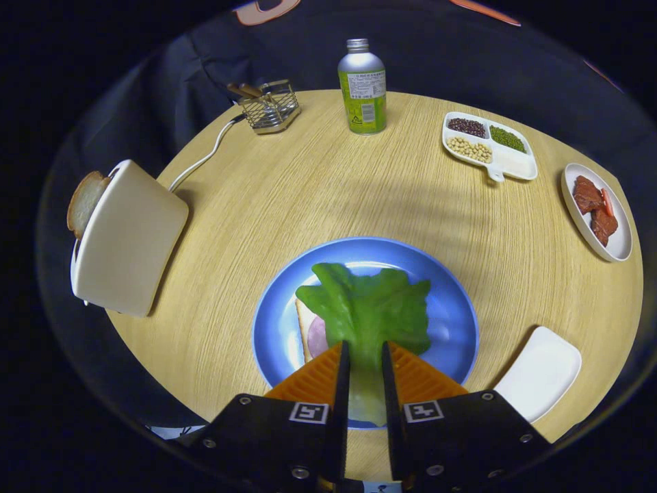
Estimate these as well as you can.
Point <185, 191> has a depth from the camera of 37.8 cm.
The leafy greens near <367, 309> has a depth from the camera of 16.6 cm.
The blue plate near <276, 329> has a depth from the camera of 20.5 cm.
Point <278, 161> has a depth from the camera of 33.5 cm.
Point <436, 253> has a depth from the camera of 21.7 cm.
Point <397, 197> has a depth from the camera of 25.7 cm.
